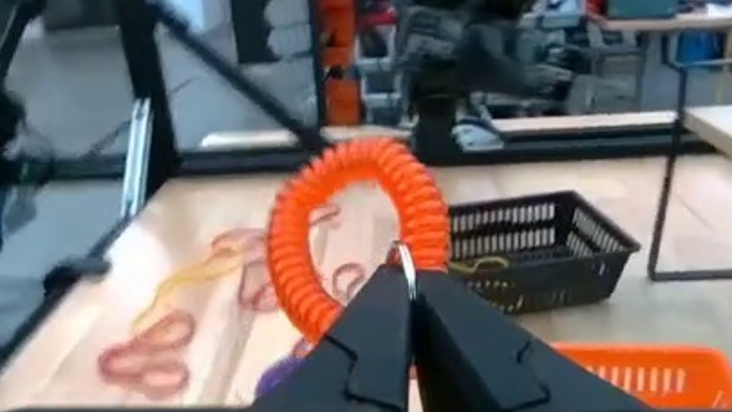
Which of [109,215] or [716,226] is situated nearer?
[716,226]

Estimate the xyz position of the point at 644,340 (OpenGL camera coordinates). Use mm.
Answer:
(198, -96, -426)

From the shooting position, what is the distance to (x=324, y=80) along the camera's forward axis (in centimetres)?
250.3

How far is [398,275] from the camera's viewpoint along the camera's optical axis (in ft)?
0.32

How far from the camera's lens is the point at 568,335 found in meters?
0.44

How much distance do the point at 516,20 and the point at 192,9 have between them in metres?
3.47

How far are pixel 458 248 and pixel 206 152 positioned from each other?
41.8 cm

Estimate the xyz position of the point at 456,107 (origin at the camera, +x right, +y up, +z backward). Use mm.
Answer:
(111, 122, -722)

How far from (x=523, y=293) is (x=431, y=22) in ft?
0.86

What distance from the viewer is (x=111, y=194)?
748 mm

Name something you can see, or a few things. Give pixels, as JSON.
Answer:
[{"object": "red-orange coil ring", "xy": [356, 228]}]

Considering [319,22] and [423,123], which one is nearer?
[423,123]

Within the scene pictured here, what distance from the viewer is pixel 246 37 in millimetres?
3488

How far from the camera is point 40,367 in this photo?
1.453 ft

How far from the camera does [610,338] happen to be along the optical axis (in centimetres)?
43.1

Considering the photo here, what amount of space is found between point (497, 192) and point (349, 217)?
169 millimetres

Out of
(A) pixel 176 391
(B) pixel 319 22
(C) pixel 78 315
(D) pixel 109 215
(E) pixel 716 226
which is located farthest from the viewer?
(B) pixel 319 22

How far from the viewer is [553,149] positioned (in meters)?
0.72
